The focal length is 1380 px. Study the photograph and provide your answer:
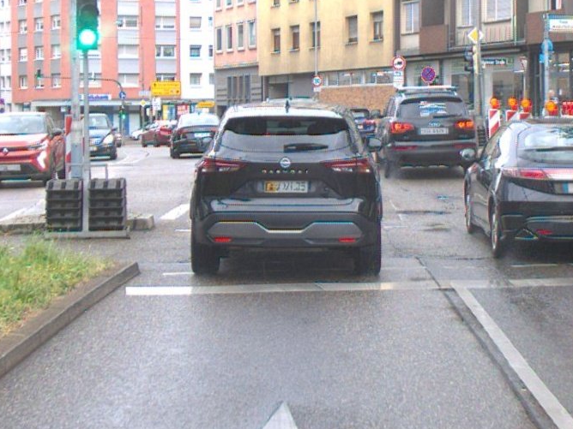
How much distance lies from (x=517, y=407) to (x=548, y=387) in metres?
0.54

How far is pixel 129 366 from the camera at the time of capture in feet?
28.1

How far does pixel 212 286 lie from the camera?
488 inches

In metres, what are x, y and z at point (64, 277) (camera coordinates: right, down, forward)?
(-1.82, 0.49, 11.45)

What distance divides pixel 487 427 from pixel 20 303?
418cm

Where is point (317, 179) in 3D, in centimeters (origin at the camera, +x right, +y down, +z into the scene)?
(28, -30, 1232)

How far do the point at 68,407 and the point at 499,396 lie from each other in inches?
92.3

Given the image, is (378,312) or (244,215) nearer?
(378,312)

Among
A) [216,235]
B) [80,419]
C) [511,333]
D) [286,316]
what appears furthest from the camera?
[216,235]

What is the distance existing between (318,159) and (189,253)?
3185 mm

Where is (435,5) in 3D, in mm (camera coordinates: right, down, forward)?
(7004, -9373, 64598)

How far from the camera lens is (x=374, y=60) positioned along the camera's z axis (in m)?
70.2

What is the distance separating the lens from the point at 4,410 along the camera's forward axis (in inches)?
282

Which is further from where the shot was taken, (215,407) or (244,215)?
(244,215)

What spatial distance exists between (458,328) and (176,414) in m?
3.41

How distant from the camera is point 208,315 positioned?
10.6m

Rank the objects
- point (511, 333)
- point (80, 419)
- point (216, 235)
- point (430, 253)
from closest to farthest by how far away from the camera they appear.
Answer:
point (80, 419) < point (511, 333) < point (216, 235) < point (430, 253)

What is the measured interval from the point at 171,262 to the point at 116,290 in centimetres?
242

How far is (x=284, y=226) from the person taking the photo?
12.4m

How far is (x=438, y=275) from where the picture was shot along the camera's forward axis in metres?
13.2

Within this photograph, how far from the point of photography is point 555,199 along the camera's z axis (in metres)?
14.2

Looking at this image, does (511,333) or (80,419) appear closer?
(80,419)

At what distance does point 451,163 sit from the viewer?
28.4 m
